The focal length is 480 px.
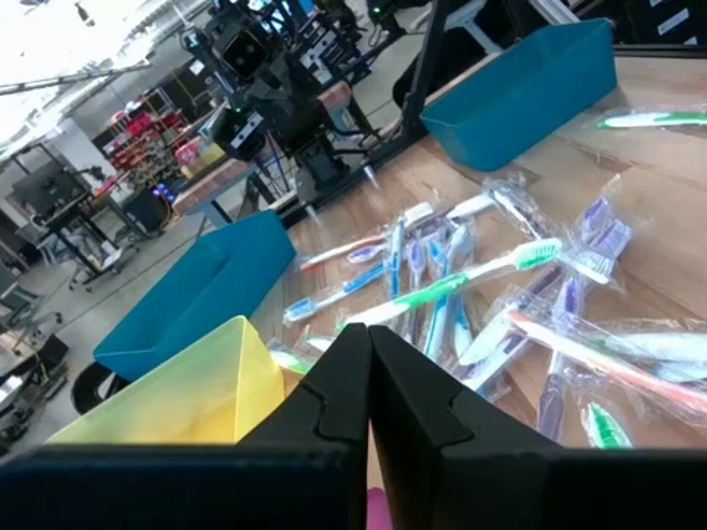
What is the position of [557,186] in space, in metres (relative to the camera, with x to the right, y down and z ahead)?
(0.186, -0.072, 0.444)

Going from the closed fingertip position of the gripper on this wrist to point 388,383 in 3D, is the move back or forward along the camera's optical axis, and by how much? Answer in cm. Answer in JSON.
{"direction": "back", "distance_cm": 2.6}

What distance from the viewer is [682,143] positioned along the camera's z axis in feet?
1.280

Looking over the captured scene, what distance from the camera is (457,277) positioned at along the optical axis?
380mm

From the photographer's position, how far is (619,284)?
311mm

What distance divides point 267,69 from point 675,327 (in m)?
0.521

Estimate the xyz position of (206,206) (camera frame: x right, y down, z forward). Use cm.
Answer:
(-59.1, -23.4, 189.3)

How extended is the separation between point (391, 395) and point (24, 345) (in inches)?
211.93

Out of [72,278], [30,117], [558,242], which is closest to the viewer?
[558,242]

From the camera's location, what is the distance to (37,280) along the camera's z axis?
475.1 centimetres

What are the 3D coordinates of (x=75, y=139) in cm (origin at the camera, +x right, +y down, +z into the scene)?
(-279.8, -126.8, 464.7)

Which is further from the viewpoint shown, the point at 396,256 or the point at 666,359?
the point at 396,256

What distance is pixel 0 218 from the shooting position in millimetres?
4550

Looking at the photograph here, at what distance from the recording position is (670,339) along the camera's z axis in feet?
0.824

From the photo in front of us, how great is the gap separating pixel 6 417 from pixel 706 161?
4.452 metres

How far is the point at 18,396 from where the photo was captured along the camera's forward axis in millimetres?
3724

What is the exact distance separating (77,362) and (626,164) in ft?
14.896

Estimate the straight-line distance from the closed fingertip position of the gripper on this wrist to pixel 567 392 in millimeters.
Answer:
199

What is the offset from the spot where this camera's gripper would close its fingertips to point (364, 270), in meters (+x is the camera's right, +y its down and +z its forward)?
(0.006, -0.014, 0.420)

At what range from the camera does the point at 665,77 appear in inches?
19.24

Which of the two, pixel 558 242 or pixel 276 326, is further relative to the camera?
pixel 276 326

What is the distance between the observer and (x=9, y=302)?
4547 millimetres

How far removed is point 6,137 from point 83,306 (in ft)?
6.112

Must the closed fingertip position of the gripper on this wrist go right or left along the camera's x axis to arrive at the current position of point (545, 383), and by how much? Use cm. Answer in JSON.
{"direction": "right", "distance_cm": 10.6}

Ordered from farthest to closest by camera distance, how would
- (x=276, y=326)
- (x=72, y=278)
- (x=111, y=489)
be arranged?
1. (x=72, y=278)
2. (x=276, y=326)
3. (x=111, y=489)

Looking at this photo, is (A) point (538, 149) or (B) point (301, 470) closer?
(B) point (301, 470)

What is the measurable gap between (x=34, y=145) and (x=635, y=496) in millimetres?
5681
